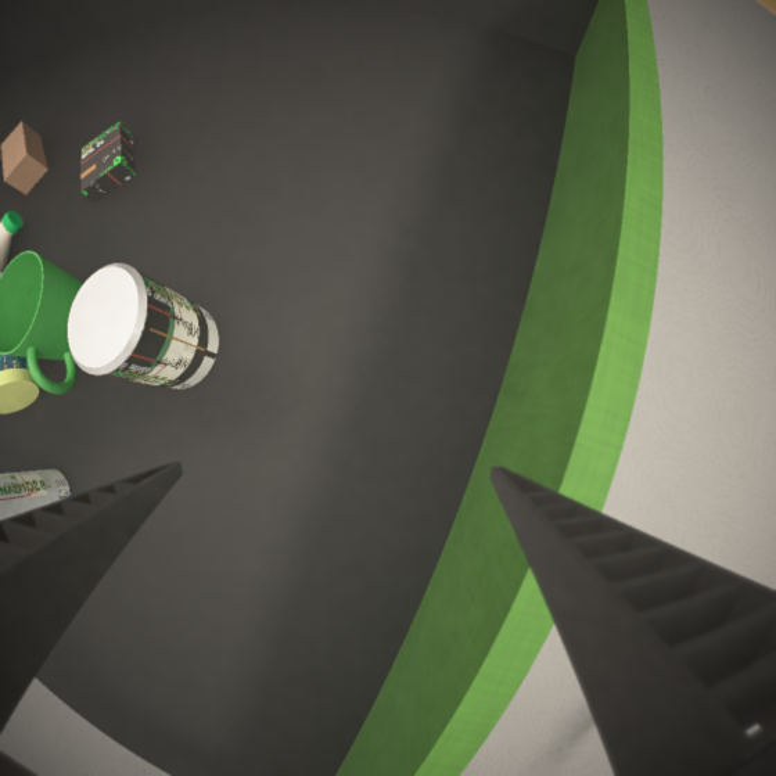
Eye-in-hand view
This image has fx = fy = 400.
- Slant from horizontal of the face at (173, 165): 0°
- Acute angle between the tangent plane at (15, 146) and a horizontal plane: 0°
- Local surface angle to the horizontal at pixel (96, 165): 0°
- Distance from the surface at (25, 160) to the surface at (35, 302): 24.6 centimetres
